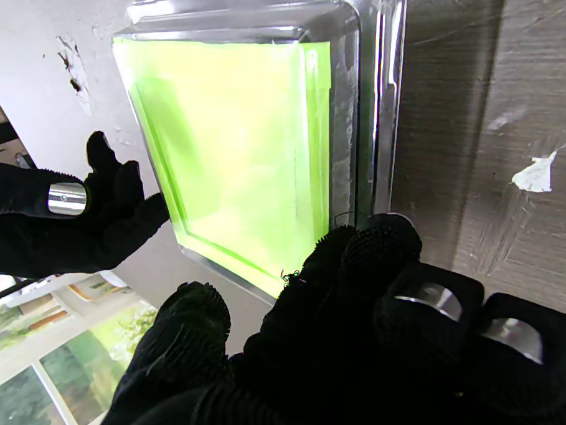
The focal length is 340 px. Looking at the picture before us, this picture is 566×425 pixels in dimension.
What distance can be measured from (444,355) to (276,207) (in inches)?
4.29

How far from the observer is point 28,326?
0.775 meters

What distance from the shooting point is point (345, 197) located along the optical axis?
152mm

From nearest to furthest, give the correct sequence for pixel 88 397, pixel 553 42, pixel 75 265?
pixel 553 42, pixel 75 265, pixel 88 397

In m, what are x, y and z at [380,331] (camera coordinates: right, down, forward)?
(0.026, 0.032, 0.090)

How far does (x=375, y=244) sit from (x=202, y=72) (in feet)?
0.395

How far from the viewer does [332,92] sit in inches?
4.79

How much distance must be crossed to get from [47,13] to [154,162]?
0.251 m

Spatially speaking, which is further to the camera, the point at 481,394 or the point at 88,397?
the point at 88,397

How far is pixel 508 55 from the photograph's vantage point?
114mm

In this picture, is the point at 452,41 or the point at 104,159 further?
the point at 104,159

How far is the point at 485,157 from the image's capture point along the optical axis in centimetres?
13.4

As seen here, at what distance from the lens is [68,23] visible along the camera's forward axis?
0.327m

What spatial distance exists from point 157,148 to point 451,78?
172 millimetres

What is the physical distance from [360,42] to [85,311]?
82.0 centimetres

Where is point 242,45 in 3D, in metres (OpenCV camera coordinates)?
(-0.016, -0.067, 0.140)

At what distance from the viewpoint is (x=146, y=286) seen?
2.180ft

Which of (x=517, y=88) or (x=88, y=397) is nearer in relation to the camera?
(x=517, y=88)

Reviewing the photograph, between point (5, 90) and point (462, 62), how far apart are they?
0.772 m

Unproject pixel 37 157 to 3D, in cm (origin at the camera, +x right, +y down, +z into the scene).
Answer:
(-51.5, -11.4, 72.7)

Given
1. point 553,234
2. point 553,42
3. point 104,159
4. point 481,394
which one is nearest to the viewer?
point 481,394

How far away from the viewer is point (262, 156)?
0.536 feet

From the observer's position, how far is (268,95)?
0.143 m
